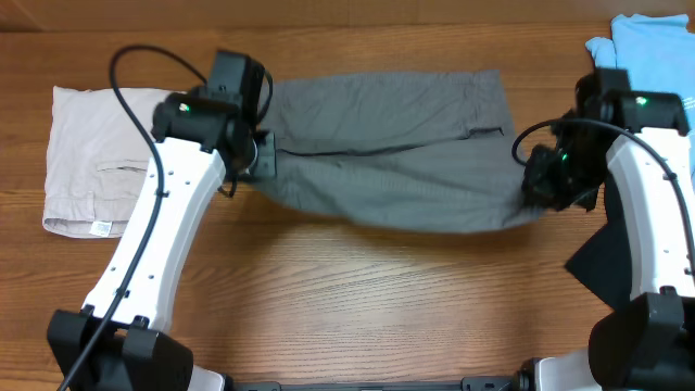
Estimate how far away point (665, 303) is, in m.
0.409
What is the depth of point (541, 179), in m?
0.675
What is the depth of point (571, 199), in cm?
67.3
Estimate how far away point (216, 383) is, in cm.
65.6
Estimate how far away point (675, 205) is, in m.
0.457
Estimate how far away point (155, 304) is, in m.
0.413
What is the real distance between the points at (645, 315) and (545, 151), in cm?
32.4
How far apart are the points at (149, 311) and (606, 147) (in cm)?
48.4
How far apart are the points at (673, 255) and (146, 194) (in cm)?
47.4
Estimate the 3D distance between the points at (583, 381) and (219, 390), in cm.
45.3
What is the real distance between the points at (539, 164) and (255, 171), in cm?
38.8
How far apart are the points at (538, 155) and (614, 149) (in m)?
0.166
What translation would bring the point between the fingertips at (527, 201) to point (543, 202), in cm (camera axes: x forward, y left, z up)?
-7.8, 0.5, -0.1
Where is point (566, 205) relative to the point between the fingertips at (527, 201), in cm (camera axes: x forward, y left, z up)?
-8.2, -2.5, -0.5
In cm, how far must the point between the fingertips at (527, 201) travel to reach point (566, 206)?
8.7
